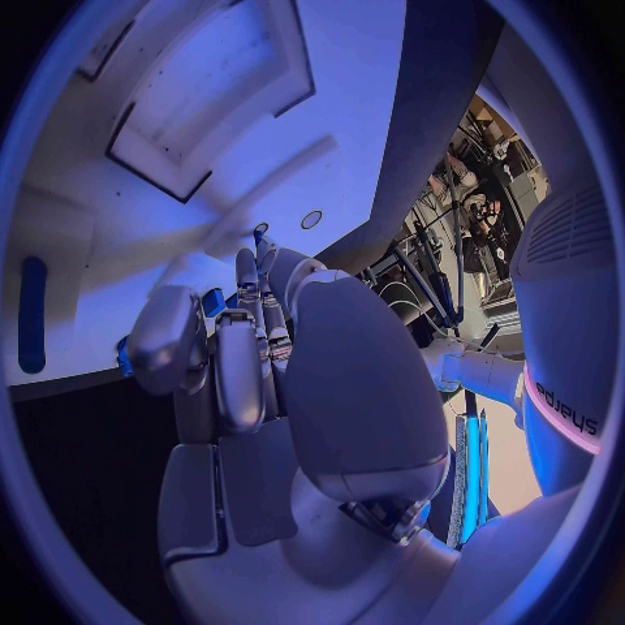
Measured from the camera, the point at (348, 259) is 388mm away.
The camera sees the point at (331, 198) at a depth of 149mm.
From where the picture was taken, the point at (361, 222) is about 238mm away.
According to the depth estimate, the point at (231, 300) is 206mm from the camera.
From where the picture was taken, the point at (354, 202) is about 181mm away.
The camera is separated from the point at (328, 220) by 183mm.
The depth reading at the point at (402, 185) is 200mm.
